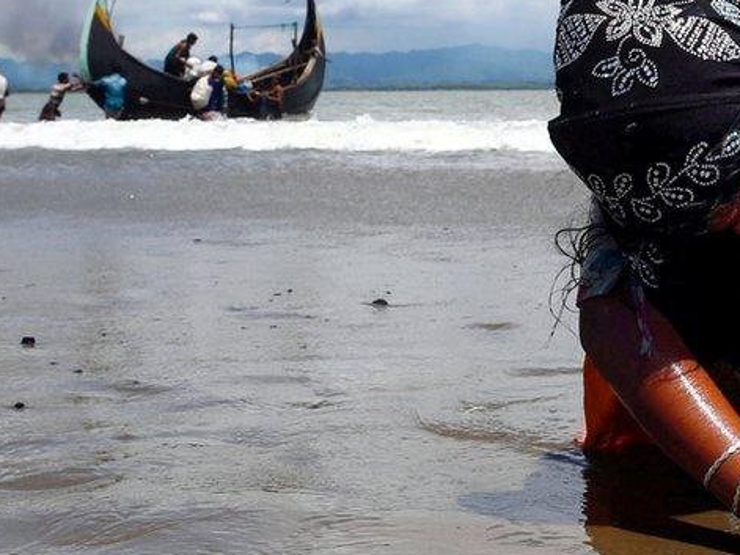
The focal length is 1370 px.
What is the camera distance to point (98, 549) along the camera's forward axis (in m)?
2.04

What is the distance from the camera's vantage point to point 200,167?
12.8 metres

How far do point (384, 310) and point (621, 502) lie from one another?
2044mm

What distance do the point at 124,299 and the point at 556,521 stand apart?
271 centimetres

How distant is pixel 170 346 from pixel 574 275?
67.7 inches

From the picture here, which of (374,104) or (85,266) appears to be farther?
(374,104)

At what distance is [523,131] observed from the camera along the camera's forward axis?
1657 cm

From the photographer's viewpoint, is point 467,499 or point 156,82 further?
point 156,82

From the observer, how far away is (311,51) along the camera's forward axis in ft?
103

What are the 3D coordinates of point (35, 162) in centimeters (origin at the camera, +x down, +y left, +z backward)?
(-111, 323, -1348)

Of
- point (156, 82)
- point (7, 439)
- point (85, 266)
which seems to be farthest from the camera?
point (156, 82)

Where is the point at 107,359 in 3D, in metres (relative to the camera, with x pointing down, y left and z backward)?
(0.21, 0.67, -3.60)

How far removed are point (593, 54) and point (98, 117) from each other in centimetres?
3673

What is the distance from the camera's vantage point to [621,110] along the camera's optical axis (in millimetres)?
1776

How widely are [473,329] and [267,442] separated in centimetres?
139

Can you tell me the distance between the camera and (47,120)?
23872 mm

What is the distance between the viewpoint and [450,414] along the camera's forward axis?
9.65 feet

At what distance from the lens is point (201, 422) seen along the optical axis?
288cm

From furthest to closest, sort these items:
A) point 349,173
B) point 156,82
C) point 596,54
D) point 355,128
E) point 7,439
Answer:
point 156,82 > point 355,128 > point 349,173 > point 7,439 > point 596,54

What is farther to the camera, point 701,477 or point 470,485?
point 470,485

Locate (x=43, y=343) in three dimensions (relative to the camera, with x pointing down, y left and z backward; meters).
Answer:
(0.18, 0.89, -3.84)

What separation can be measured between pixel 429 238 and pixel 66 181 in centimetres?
520

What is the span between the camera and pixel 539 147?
15.2 meters
